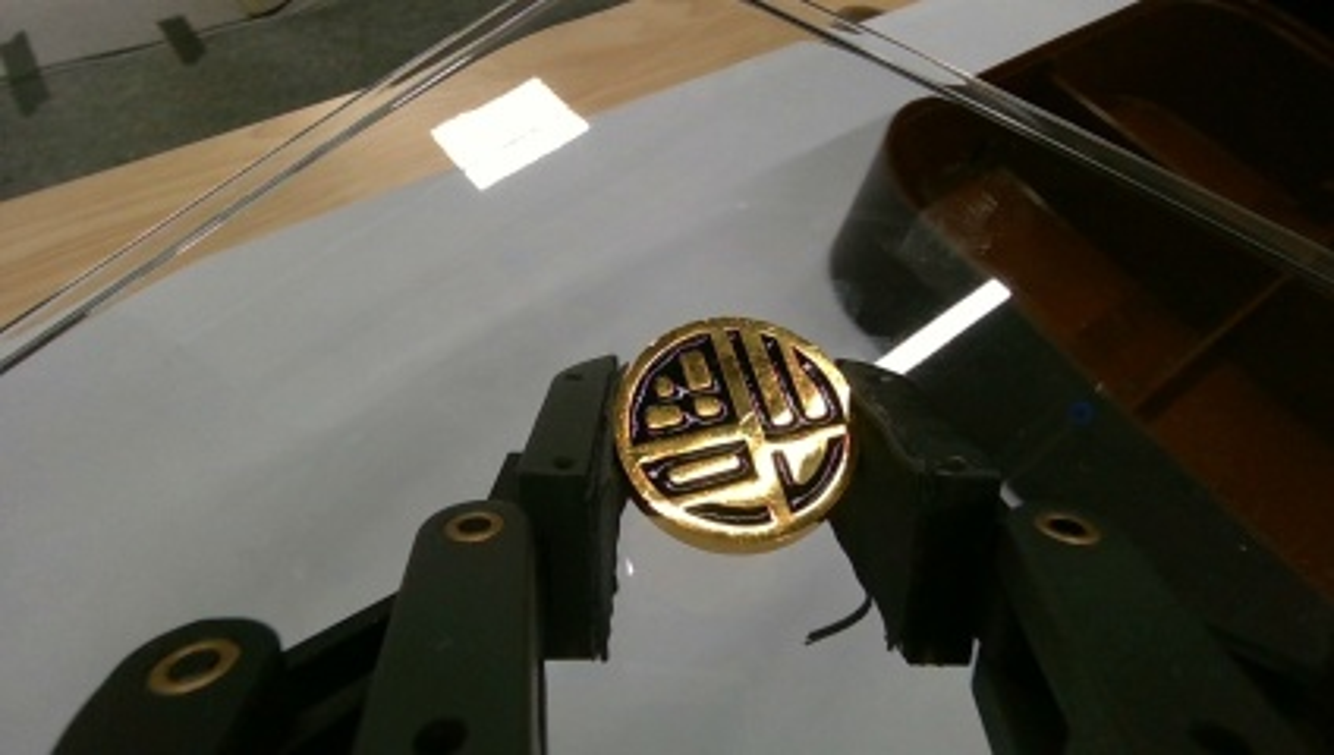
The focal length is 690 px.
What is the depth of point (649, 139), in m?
0.322
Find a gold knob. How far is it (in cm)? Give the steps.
Position in the image: (734, 435)
Opposite edges: (615, 434), (851, 434)
Apparent size = 851 - 615 = 236 px
Physical size ≈ 3.0 cm
Depth = focal length * physical size / apparent size = 690 * 3.0 / 236 = 8.8 cm
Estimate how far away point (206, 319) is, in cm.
25.0
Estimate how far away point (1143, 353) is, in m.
0.282
